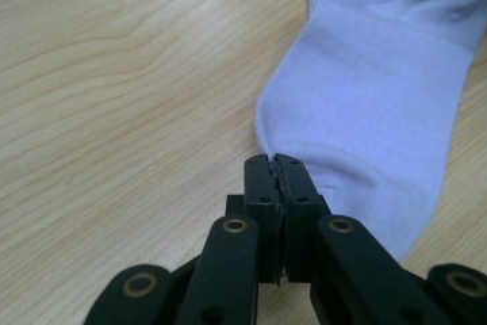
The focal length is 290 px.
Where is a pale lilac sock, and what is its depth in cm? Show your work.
Position in the image: (357, 107)
Edge pixels: (271, 79), (450, 130)
Span in the image = √((450 − 271)² + (130 − 79)²) = 186 px
Actual span ≈ 7.8 cm
Depth = focal length × actual span / span in the image = 290 × 7.8 / 186 = 12.2 cm
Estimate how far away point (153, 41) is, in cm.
15.0
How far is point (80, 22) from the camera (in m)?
0.15
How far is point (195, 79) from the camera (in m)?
0.14
